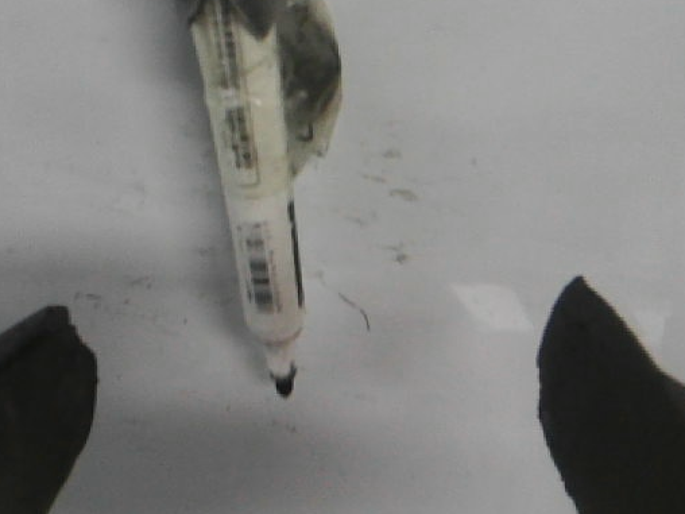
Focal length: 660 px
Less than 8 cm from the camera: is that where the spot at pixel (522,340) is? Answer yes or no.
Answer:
no
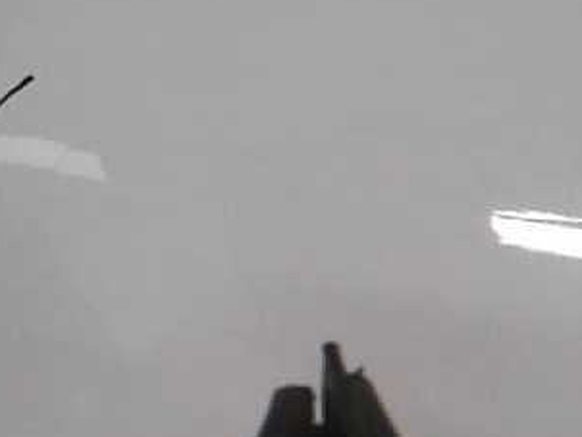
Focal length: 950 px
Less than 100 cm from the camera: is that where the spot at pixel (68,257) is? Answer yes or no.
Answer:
yes
